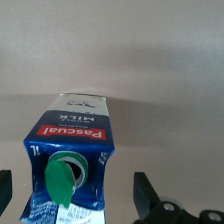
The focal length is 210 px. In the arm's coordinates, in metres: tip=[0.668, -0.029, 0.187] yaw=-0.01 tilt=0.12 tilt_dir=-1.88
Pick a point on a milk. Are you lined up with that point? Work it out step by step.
Milk: pixel (71, 151)
Spot straight below the gripper: (73, 183)
Gap right in the picture ≈ 0.001 m
Gap up in the picture ≈ 0.030 m
Picture right, in the arm's axes = (cos(yaw), sin(yaw)) = (cos(-0.01), sin(-0.01)) = (1.000, -0.010)
Picture up, in the arm's axes = (-sin(yaw), cos(yaw)) = (0.010, 1.000)
Move = gap right × picture right + gap up × picture up = 0.001 × (1.000, -0.010) + 0.030 × (0.010, 1.000) = (0.001, 0.030) m
New position = tip + move = (0.668, -0.029) + (0.001, 0.030) = (0.669, 0.001) m
Distance to move = √(0.001² + 0.030²) = 0.030 m
Lined up (within 0.02 m)? 0.030 ≥ 0.02, so no
